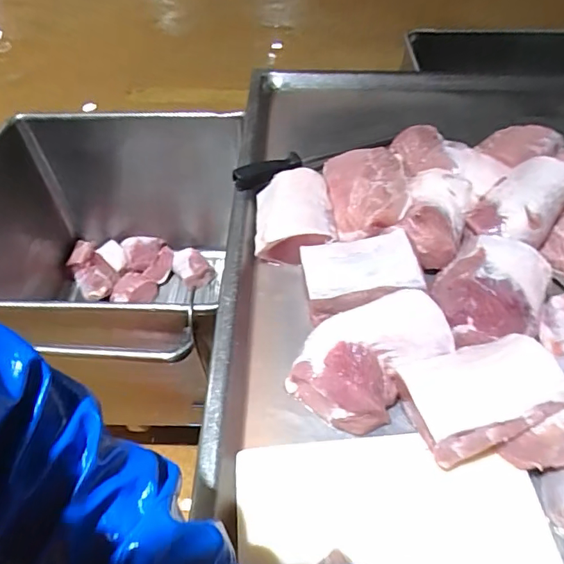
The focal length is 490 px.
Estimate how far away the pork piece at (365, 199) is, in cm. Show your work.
Opposite edges: (357, 149), (377, 234)
Actual size ~ 13.5 cm
Apparent size = sqrt((377 - 357)**2 + (234 - 149)**2) = 87 px
Distance = focal length * actual size / apparent size = 490 * 13.5 / 87 = 76.0 cm
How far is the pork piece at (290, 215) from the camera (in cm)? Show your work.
Opposite edges: (297, 167), (297, 265)
Actual size ~ 14.8 cm
Apparent size = 265 - 167 = 98 px
Distance = focal length * actual size / apparent size = 490 * 14.8 / 98 = 74.0 cm
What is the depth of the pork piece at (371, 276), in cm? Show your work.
Opposite edges: (305, 286), (419, 265)
Actual size ~ 15.5 cm
Apparent size = sqrt((419 - 305)**2 + (286 - 265)**2) = 116 px
Distance = focal length * actual size / apparent size = 490 * 15.5 / 116 = 65.5 cm
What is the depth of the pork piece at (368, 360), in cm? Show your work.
Opposite edges: (427, 293), (315, 414)
Actual size ~ 20.2 cm
Apparent size = sqrt((427 - 315)**2 + (414 - 293)**2) = 165 px
Distance = focal length * actual size / apparent size = 490 * 20.2 / 165 = 60.0 cm
